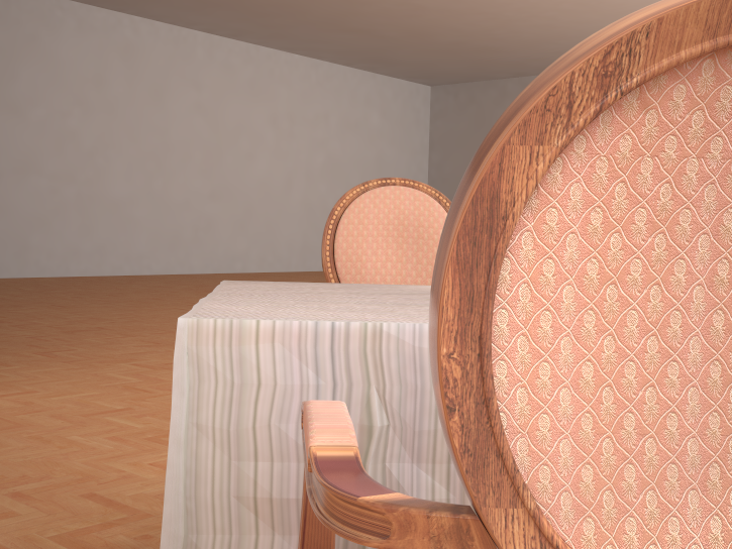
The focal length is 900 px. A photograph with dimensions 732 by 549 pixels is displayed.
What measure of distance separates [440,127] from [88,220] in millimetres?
8812

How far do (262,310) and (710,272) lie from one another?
0.73 meters

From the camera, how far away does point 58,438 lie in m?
3.24

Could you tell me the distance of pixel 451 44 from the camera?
15.2 m

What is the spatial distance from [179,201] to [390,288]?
1312cm

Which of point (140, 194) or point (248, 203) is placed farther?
point (248, 203)

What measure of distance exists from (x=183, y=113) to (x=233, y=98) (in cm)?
115

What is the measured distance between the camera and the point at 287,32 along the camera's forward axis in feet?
47.6

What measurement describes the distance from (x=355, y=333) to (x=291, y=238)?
15479 millimetres

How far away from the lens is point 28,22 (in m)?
12.2

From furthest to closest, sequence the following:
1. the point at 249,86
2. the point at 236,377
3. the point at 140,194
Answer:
the point at 249,86, the point at 140,194, the point at 236,377

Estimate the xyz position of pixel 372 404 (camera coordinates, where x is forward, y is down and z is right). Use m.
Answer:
(1.06, 0.15, 0.01)

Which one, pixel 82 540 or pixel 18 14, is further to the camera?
pixel 18 14

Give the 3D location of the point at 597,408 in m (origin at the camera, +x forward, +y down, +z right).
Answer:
(0.54, 0.08, 0.14)

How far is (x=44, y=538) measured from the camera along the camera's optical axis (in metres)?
2.22

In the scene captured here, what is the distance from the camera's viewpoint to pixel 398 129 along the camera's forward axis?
18727mm

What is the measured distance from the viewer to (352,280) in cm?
229

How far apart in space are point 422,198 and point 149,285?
9813 millimetres

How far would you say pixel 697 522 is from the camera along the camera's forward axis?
0.55m

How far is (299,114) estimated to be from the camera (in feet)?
53.9

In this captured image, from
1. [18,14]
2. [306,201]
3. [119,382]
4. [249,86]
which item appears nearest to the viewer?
[119,382]

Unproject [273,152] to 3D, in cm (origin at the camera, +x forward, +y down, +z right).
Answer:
(1597, -218, -167)

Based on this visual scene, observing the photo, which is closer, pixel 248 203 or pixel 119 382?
pixel 119 382
